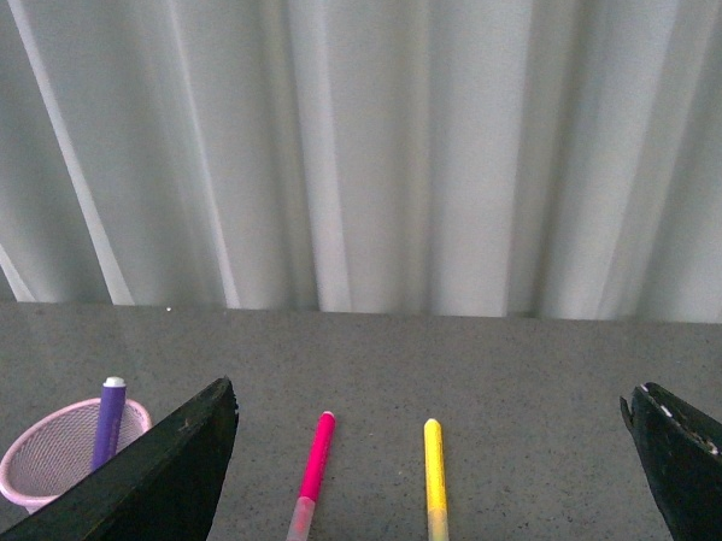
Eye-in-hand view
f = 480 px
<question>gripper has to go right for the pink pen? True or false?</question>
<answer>False.</answer>
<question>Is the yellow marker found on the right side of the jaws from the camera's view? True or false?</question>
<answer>True.</answer>
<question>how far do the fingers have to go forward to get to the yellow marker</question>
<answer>About 24.5 centimeters, forward only.</answer>
